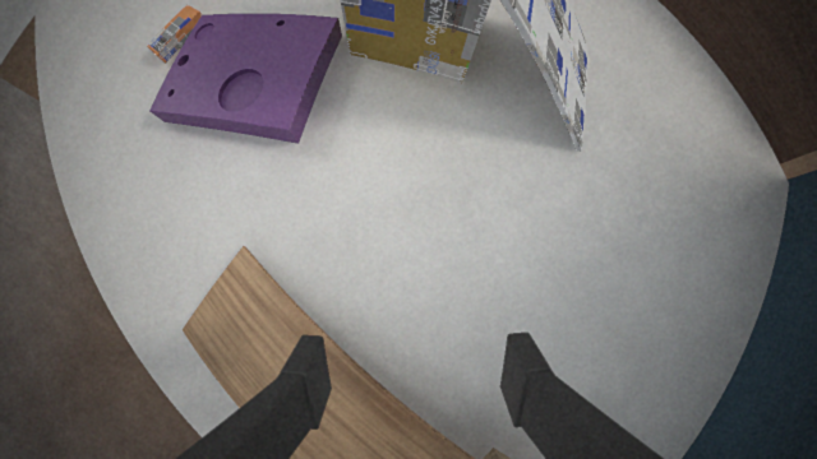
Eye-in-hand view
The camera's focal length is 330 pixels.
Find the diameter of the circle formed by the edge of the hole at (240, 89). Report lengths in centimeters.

Approx. 3.4 cm.

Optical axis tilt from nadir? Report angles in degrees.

Approx. 8 degrees.

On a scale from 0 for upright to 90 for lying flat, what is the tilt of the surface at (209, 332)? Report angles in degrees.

Approx. 78 degrees.

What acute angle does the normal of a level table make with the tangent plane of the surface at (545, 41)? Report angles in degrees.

Approx. 42 degrees.

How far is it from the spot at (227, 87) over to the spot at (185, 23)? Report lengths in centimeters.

Approx. 10.6 cm.

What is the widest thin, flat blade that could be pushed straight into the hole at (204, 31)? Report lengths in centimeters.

Approx. 1.8 cm.

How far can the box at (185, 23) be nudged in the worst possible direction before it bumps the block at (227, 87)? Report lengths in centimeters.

Approx. 1.6 cm.

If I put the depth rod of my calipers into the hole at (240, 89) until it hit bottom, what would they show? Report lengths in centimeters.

Approx. 0.5 cm.

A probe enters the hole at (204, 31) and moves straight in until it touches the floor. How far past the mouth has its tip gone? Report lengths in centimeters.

Approx. 0.3 cm.

